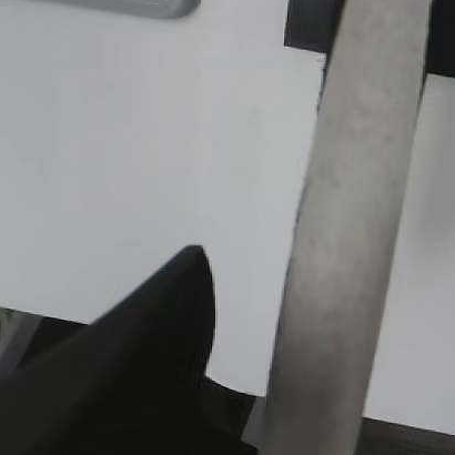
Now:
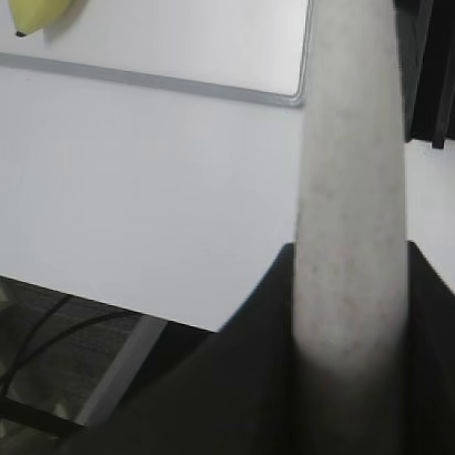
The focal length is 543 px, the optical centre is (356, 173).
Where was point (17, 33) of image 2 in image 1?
out of view
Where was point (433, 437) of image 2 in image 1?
on the gripper
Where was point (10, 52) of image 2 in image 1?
out of view
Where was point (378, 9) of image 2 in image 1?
moved
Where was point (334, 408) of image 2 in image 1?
moved
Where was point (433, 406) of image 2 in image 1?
on the gripper
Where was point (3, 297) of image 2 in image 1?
out of view
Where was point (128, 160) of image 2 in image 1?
out of view
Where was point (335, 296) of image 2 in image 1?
moved
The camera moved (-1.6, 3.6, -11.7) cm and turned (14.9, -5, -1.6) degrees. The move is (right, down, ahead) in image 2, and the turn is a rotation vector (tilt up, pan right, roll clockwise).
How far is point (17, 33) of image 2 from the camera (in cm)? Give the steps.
Match in image 1: out of view, so can't triangulate
Estimated depth ≈ 36.9 cm
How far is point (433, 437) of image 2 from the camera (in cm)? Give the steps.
Match in image 1: it moves with the camera, so can't triangulate
Estimated depth ≈ 6.9 cm
